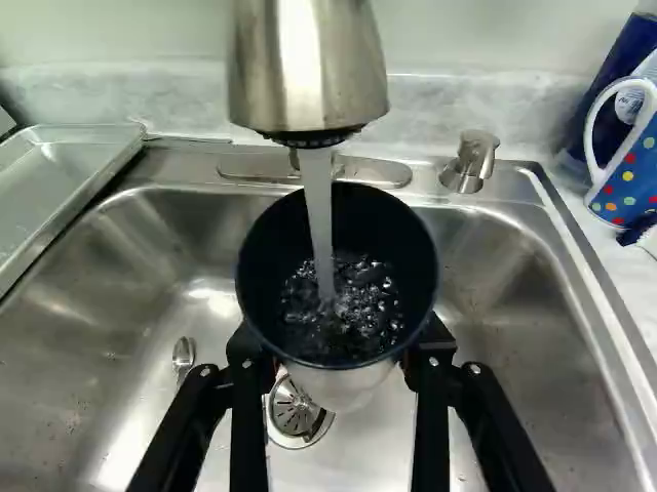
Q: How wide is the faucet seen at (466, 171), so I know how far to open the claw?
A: About 0.043m, judging by the image.
